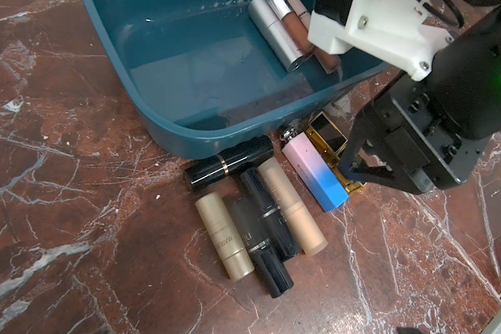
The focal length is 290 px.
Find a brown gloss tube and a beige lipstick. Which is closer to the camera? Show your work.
Brown gloss tube: at (294, 22), depth ≈ 29.9 cm
Beige lipstick: at (224, 237), depth ≈ 21.6 cm
Depths: 21.6 < 29.9
Answer: beige lipstick
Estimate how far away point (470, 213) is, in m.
0.322
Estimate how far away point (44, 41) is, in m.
0.239
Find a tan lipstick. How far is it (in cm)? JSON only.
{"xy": [292, 207], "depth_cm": 24.0}
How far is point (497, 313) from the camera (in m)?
0.290
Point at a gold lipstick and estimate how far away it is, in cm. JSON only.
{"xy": [328, 135], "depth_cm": 27.5}
